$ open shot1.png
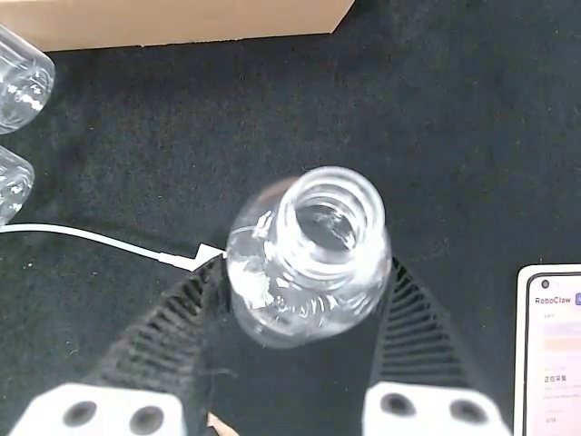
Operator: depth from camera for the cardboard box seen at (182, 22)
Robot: 192 mm
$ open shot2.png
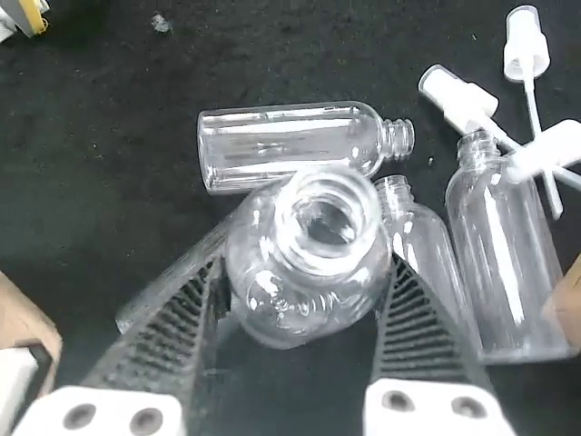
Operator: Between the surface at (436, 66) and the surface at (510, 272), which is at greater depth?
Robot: The surface at (436, 66)
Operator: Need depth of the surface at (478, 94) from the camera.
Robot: 229 mm
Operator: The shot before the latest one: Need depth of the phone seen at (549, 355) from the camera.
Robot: 249 mm
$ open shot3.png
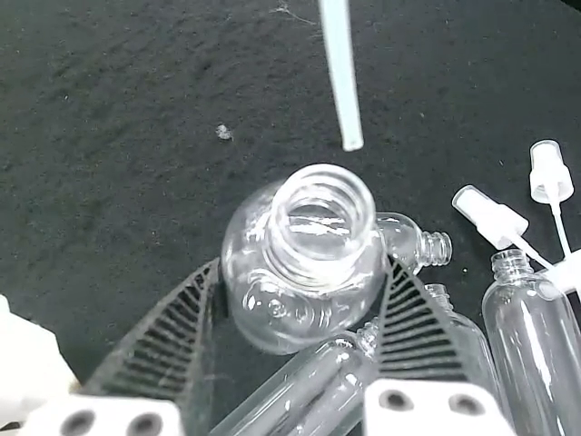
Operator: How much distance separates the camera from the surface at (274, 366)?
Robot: 227 mm
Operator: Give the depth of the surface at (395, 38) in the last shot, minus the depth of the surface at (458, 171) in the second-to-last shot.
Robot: 142 mm
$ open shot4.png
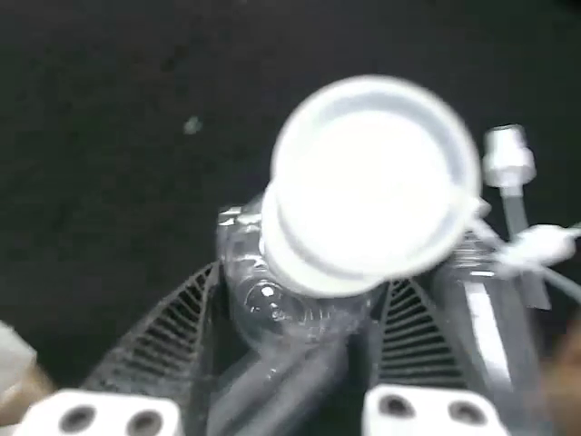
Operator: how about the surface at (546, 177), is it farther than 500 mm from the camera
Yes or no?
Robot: No
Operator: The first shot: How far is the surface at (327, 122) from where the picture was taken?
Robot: 227 mm
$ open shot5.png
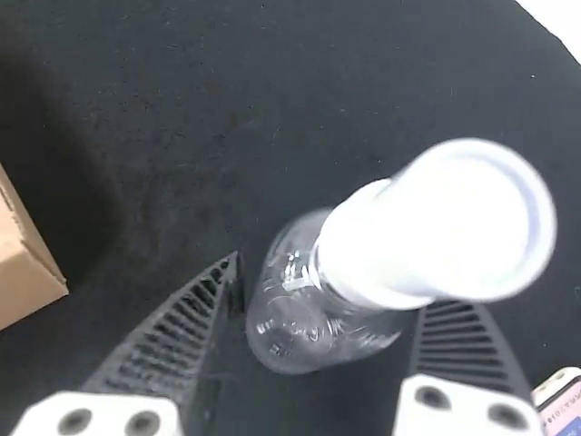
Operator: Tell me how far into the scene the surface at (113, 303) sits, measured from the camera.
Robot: 174 mm
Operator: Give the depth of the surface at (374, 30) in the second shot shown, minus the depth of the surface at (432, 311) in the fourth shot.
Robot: 162 mm
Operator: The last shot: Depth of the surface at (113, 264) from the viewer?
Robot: 180 mm
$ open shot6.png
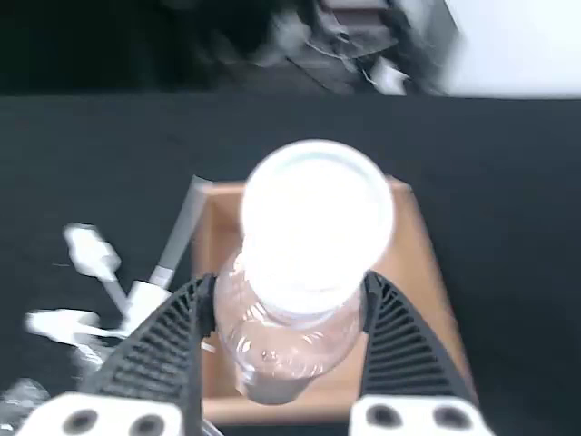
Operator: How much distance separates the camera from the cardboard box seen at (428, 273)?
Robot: 270 mm
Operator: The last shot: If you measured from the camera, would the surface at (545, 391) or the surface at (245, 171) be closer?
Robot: The surface at (545, 391)
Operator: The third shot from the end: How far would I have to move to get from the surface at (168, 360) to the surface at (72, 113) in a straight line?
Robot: 274 mm
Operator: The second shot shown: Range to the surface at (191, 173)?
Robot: 240 mm
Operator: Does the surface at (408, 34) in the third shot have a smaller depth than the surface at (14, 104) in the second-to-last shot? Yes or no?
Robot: No
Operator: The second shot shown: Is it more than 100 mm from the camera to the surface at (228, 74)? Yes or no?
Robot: Yes
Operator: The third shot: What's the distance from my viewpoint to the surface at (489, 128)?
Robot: 310 mm
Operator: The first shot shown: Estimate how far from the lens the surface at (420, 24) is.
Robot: 234 mm
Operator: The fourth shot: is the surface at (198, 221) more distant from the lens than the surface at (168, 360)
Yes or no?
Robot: Yes
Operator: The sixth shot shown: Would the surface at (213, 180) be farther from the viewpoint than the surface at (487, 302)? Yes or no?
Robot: Yes
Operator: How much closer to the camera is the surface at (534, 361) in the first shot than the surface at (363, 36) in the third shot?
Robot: 113 mm
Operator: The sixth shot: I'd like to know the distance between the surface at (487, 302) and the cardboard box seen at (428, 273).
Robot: 68 mm
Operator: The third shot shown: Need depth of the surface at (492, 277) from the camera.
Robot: 252 mm
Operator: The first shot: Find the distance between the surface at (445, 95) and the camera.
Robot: 238 mm
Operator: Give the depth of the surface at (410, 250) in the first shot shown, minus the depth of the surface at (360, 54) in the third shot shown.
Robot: -113 mm
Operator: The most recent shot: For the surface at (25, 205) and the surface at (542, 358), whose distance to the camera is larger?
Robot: The surface at (25, 205)
